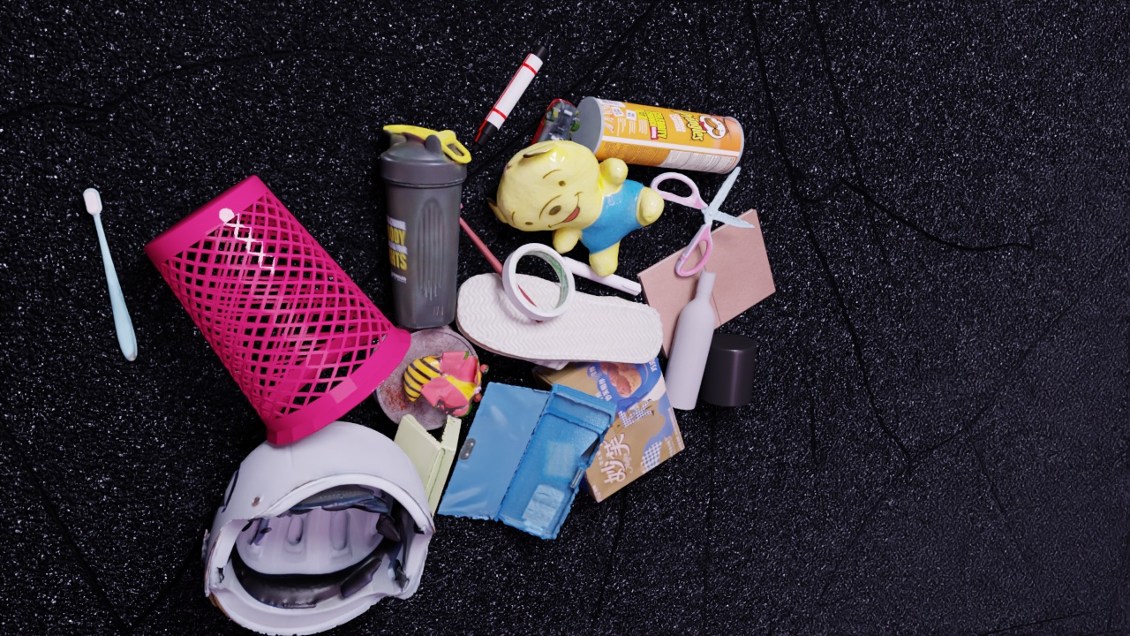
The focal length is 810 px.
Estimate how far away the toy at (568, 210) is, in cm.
98.0
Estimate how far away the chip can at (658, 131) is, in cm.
103.0
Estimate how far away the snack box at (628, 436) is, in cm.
112.0
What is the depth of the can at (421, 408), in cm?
98.9
